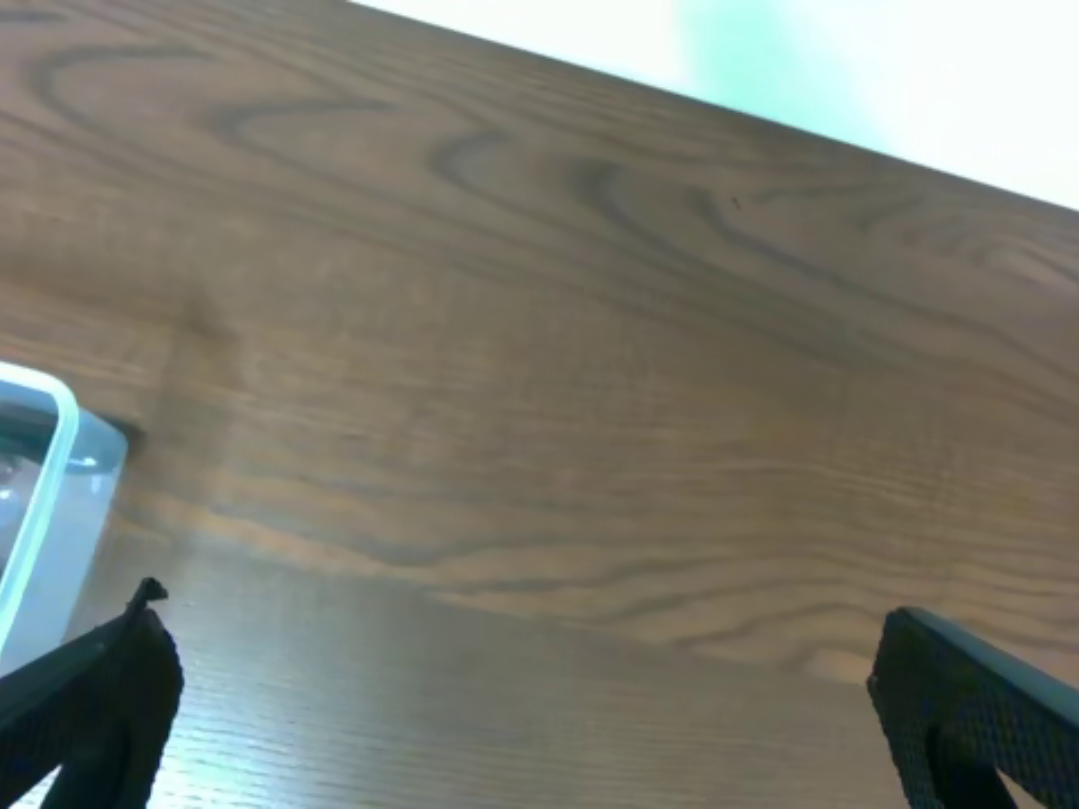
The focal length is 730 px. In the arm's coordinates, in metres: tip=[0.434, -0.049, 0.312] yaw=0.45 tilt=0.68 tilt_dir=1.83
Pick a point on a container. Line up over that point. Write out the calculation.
Container: at (23, 531)
Going straight down, the gripper lands at: (435, 599)
Error right in the image ≈ -0.173 m
Error up in the image ≈ 0.029 m
Image right, in the arm's axes = (cos(yaw), sin(yaw)) = (cos(0.45), sin(0.45)) = (0.900, 0.435)
Image up, in the arm's axes = (-sin(yaw), cos(yaw)) = (-0.435, 0.900)
Move = error right × image right + error up × image up = -0.173 × (0.900, 0.435) + 0.029 × (-0.435, 0.900) = (-0.168, -0.049) m
Goal = tip + move = (0.434, -0.049) + (-0.168, -0.049) = (0.266, -0.098) m
Distance to move = √((-0.168)² + (-0.049)²) = 0.175 m
Already lined up (within 0.02 m)? 0.175 ≥ 0.02, so no
